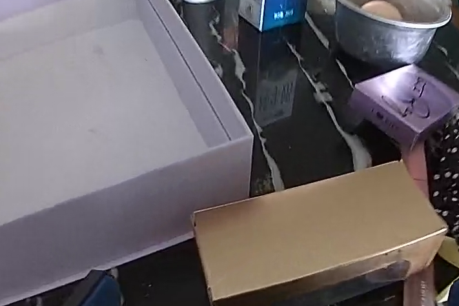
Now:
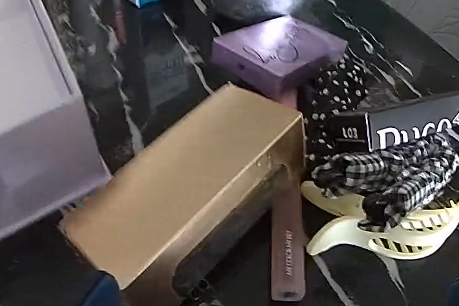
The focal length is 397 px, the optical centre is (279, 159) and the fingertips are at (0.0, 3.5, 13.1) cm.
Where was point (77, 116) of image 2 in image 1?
[239, 158]
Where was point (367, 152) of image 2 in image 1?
out of view
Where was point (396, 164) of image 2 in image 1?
out of view
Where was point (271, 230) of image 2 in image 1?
[405, 278]
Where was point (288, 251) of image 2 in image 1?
[422, 300]
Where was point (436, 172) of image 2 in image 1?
out of view
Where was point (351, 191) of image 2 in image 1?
out of view
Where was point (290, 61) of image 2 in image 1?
[424, 116]
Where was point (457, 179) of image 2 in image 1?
out of view
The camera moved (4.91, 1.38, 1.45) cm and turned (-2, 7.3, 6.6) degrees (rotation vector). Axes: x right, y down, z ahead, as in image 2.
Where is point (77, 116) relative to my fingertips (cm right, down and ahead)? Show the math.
Same point in image 1: (239, 158)
Lens distortion: too large to triangulate
Depth: about 15.4 cm
Right of the camera: about -8.7 cm
Down from the camera: about -1.8 cm
From the fingertips = (right, down, depth) - fingertips = (-8.7, -1.8, 15.4) - (0.0, 3.5, 13.1) = (-8.7, -5.3, 2.3) cm
Between the fingers? no
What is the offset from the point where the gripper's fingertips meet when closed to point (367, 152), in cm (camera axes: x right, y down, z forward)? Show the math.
Same point in image 1: out of view, so can't triangulate
Depth: about 18.1 cm
Right of the camera = (x - centre x) * depth / focal length = (367 - 279) * 18.1 / 397 = 4.0 cm
Down from the camera = (y - centre y) * depth / focal length = (152 - 159) * 18.1 / 397 = -0.3 cm
From the fingertips = (right, down, depth) - fingertips = (4.0, -0.3, 18.1) - (0.0, 3.5, 13.1) = (4.0, -3.8, 5.0) cm
Between the fingers? no
